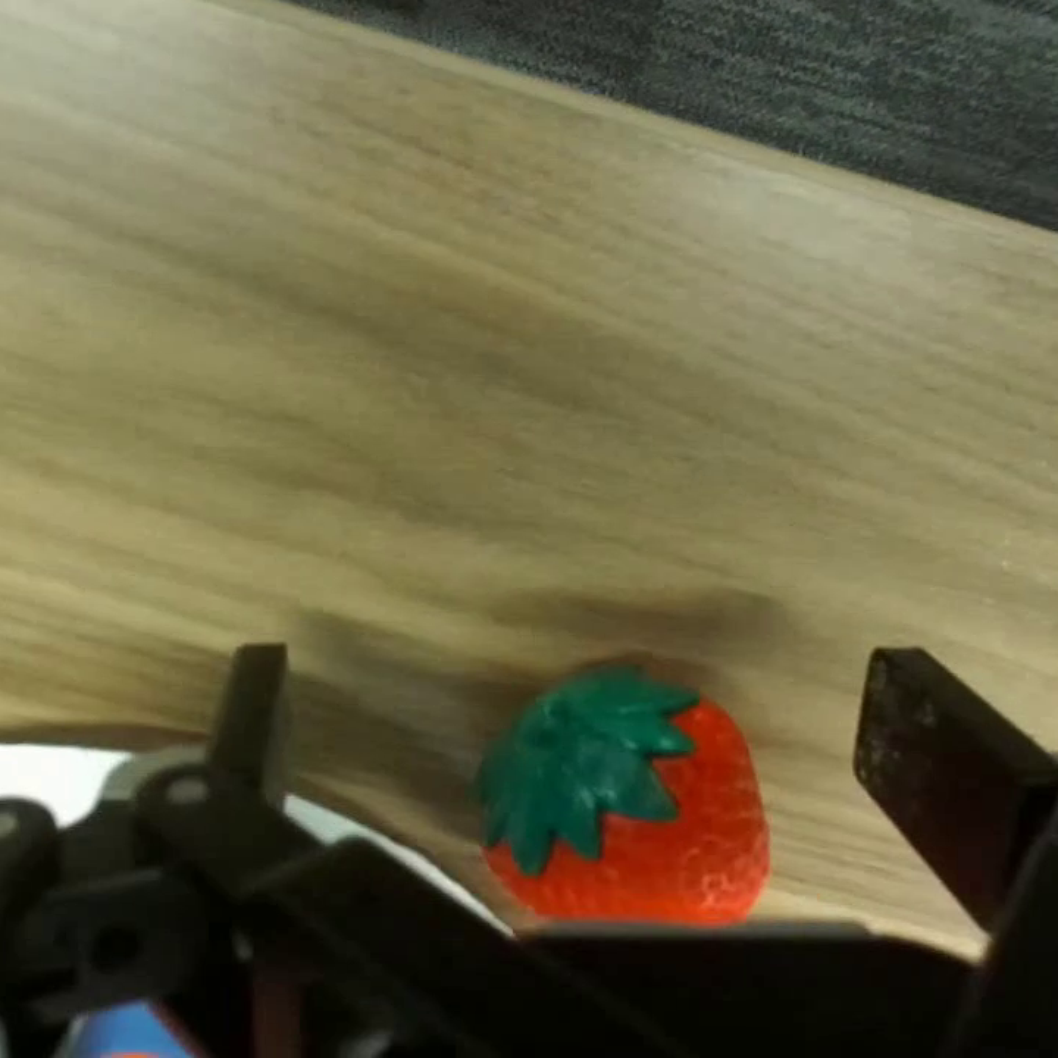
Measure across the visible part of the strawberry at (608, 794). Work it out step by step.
Real span: about 4.5 cm
Edge pixels: (479, 794), (758, 794)
Span in pixels = 758 - 479 = 279 px
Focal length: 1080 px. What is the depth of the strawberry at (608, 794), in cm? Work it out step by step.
Depth = focal length * real span / span in pixels = 1080 * 4.5 / 279 = 17.4 cm
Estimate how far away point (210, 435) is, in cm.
17.4
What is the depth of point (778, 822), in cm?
20.4
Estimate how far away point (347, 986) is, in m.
0.084
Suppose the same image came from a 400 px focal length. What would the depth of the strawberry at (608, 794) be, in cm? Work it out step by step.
Depth = focal length * real span / span in pixels = 400 * 4.5 / 279 = 6.5 cm
